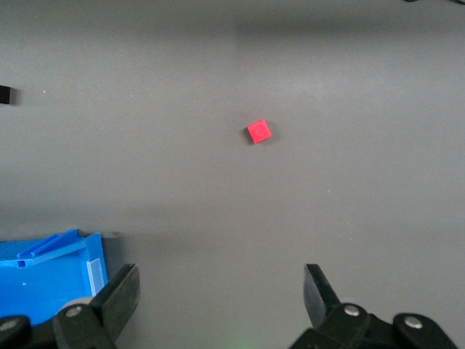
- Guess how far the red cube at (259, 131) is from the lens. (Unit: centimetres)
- Its depth is about 54.2 cm.
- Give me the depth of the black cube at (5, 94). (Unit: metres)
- About 0.567 m from the camera.
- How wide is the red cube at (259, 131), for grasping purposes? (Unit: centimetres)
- My estimate is 3.6 cm.
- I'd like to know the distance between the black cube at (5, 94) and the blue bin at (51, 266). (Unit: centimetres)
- It comes to 37.8 cm.
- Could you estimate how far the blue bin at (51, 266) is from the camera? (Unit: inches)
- About 24.7 in from the camera.
